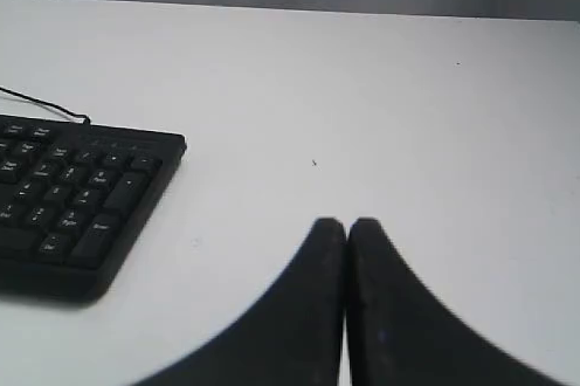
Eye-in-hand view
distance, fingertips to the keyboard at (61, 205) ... 0.278 m
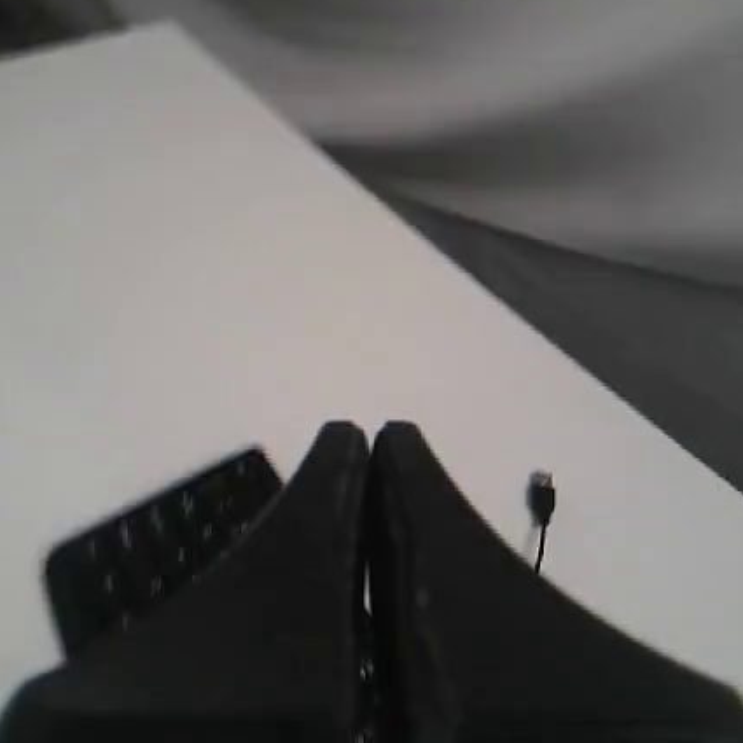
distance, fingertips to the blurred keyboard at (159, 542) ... 0.414 m
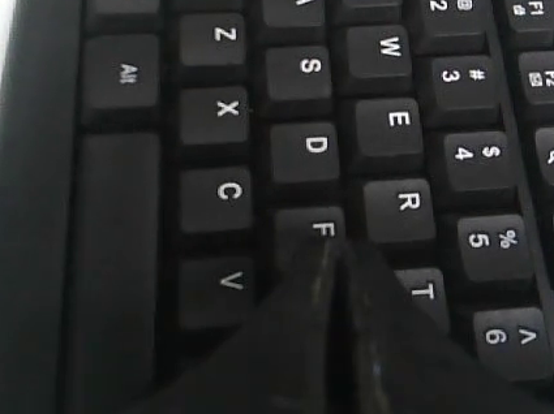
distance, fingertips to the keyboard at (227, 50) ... 0.065 m
